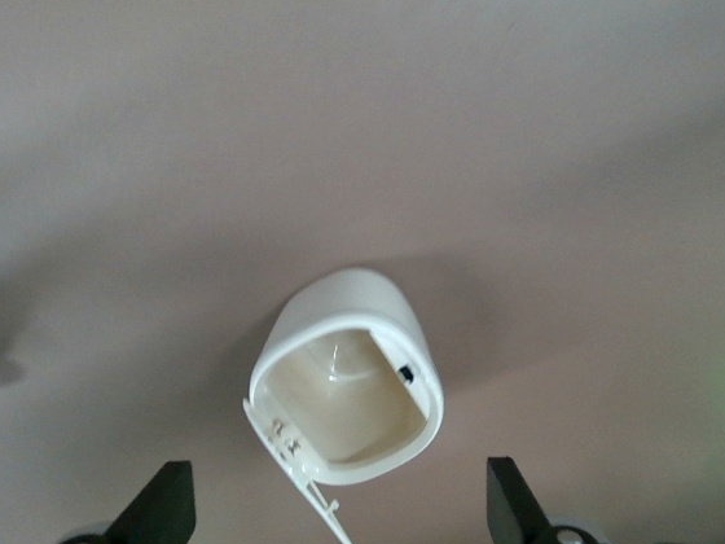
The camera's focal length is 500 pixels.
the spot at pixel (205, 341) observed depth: 48.3 centimetres
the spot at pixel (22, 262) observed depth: 45.6 centimetres
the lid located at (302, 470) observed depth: 36.8 centimetres
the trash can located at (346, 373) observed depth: 44.6 centimetres
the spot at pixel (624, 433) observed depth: 52.1 centimetres
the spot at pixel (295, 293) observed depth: 46.6 centimetres
